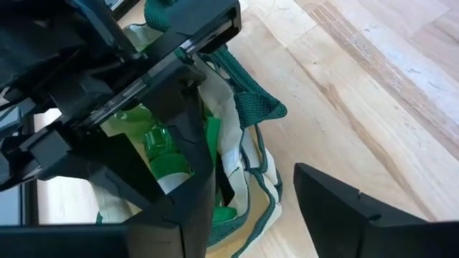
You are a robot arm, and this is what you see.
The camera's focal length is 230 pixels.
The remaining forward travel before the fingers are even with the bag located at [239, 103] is 5.3 cm.
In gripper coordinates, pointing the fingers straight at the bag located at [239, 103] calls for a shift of 0.5 cm to the left and 2.0 cm up.
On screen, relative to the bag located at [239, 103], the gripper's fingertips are lower.
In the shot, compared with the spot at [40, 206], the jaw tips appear higher.
